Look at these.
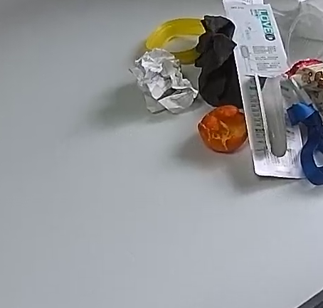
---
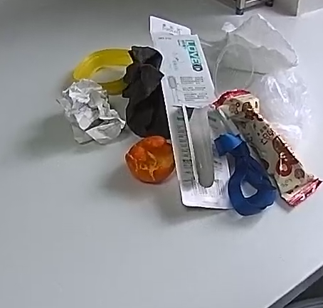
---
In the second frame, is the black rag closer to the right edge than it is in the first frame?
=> no
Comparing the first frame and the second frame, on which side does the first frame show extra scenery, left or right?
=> left
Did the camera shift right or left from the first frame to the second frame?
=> right
